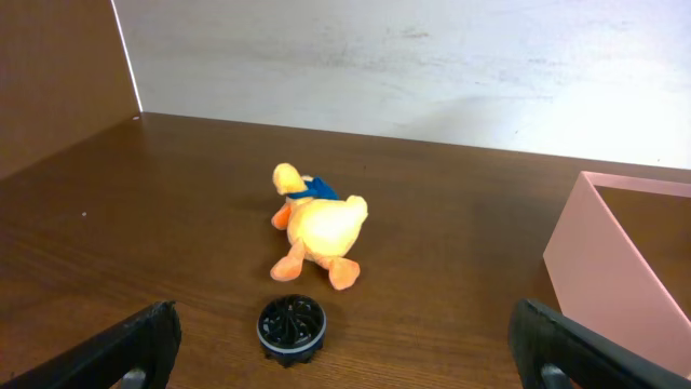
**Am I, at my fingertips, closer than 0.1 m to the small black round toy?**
No.

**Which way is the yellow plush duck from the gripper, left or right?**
left

